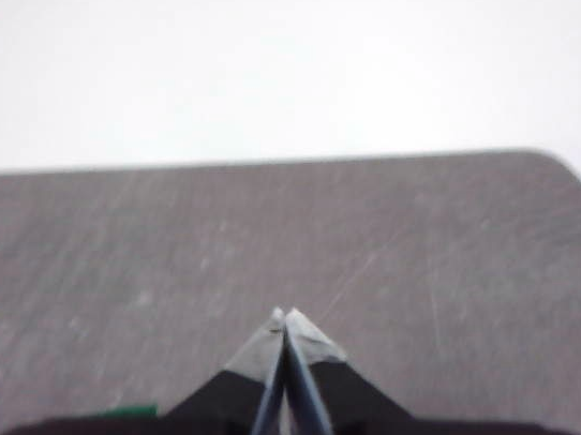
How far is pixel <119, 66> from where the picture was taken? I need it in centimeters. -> The depth is 73.2 cm.
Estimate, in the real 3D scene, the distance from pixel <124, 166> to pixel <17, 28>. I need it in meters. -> Somewhere around 0.247 m.
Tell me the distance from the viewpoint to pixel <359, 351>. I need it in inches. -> I'd estimate 18.8 in.
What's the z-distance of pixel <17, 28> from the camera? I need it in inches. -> About 27.3 in from the camera.
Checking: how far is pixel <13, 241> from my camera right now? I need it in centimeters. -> Approximately 64.6 cm.
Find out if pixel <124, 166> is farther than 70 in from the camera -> No
